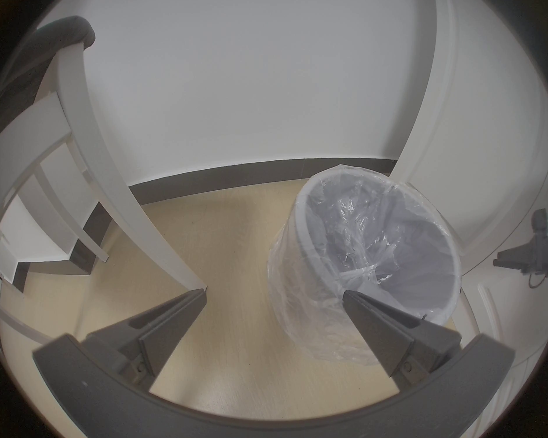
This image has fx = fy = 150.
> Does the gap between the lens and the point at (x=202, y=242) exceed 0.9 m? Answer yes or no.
No
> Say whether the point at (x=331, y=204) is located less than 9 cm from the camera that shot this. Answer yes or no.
No
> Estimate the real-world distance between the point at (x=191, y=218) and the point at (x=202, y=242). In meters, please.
0.109
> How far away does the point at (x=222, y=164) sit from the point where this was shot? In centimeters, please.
48.2
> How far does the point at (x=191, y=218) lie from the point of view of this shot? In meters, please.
0.452
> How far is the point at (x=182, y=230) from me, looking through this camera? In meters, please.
0.416
